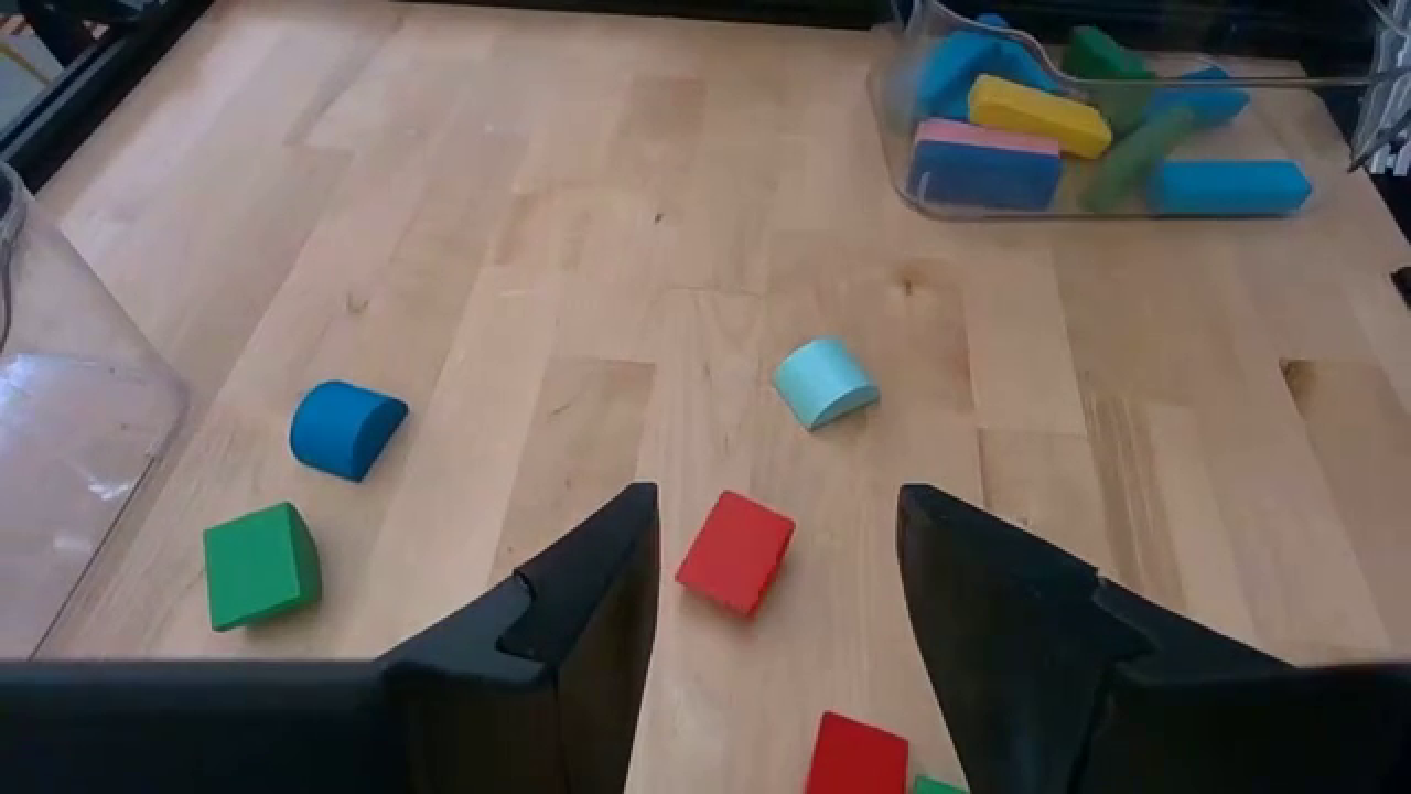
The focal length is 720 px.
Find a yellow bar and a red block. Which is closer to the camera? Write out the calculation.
Yellow bar: at (1017, 109), depth ≈ 36.9 cm
Red block: at (733, 561), depth ≈ 24.9 cm
Comparison: 24.9 < 36.9
Closer to the camera: red block
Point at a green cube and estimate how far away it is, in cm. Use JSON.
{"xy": [261, 554], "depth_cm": 24.8}
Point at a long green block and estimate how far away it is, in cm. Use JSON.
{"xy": [1138, 153], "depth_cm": 37.2}
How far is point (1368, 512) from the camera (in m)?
0.281
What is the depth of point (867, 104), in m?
0.423
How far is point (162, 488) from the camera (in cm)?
28.5
